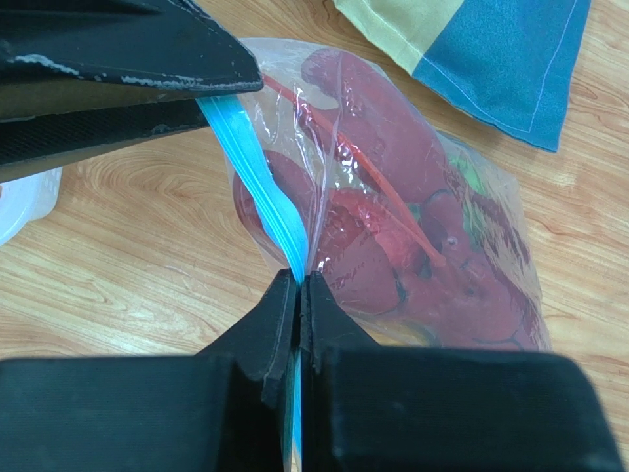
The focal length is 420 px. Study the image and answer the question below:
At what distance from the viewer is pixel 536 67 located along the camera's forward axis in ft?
0.965

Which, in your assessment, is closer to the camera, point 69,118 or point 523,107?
point 69,118

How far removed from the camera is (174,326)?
0.986ft

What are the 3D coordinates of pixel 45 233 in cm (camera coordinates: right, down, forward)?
(-19.6, -0.2, 29.8)

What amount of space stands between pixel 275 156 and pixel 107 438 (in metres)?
0.114

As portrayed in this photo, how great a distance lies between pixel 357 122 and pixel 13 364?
0.141 metres

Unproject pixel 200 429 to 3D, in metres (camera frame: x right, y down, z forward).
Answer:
(-0.009, 0.015, 0.031)

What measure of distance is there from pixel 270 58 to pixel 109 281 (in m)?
0.223

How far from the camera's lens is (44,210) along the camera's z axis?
28.2 cm

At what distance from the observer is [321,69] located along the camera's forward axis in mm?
158

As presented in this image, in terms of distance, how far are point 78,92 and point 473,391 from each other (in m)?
0.100

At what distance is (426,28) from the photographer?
0.934 ft

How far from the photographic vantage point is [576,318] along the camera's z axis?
0.341 m

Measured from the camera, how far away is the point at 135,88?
102 millimetres

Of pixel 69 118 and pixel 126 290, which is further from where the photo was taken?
pixel 126 290

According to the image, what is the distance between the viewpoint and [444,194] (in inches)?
7.41

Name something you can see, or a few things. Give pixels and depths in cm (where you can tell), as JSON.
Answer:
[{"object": "clear zip-top bag", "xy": [395, 187]}, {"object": "red lobster", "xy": [375, 157], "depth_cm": 15.8}]

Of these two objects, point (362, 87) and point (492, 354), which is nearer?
point (492, 354)
